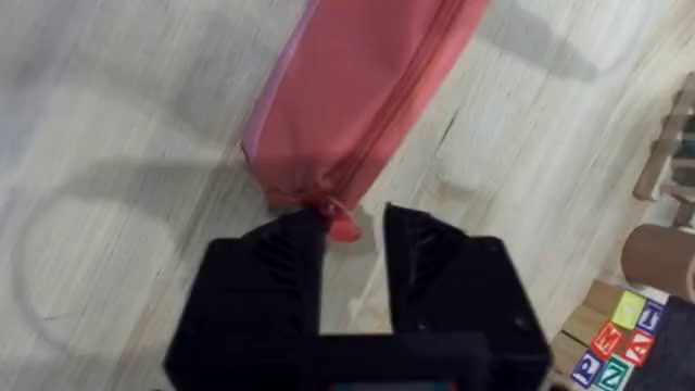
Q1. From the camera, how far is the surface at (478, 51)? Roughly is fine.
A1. 296 millimeters.

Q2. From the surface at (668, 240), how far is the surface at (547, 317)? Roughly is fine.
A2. 124 millimeters.

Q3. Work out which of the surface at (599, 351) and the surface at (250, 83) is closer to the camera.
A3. The surface at (250, 83).

